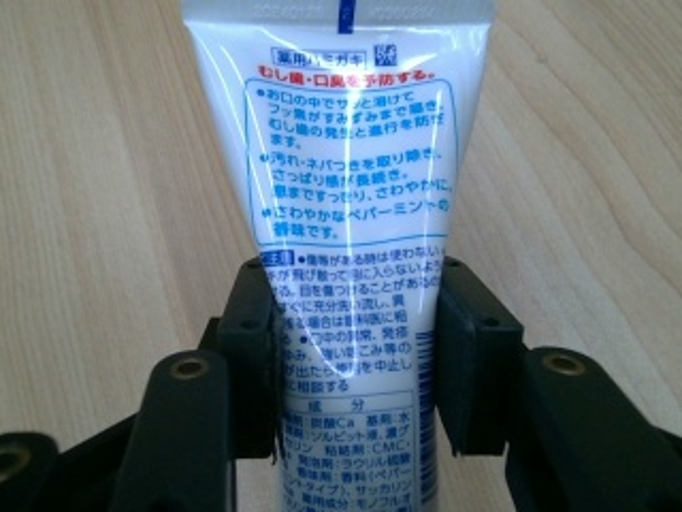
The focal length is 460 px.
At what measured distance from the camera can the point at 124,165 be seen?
162mm

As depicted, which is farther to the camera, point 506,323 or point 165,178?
point 165,178

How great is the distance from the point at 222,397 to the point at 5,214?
14.6cm

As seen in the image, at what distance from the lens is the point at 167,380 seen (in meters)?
0.063

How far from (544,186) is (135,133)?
0.145 meters

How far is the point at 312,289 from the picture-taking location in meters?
0.078

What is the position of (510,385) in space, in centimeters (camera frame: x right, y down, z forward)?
(2.6, 2.0, 7.4)

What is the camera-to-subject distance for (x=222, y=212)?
15.7 cm

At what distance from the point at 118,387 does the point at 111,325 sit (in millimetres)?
20

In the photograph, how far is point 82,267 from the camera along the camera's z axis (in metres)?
0.152

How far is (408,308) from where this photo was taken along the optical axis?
80 mm

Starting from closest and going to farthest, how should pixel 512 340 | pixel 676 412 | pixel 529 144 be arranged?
pixel 512 340
pixel 676 412
pixel 529 144

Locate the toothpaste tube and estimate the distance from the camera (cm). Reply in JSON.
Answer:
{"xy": [346, 161], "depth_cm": 7.4}

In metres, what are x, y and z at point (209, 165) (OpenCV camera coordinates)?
(-0.047, -0.032, 0.162)

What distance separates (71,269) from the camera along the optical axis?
0.499ft

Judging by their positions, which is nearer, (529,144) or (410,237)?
(410,237)

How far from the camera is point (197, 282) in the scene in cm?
15.1

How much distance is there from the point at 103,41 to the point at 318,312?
6.35 inches
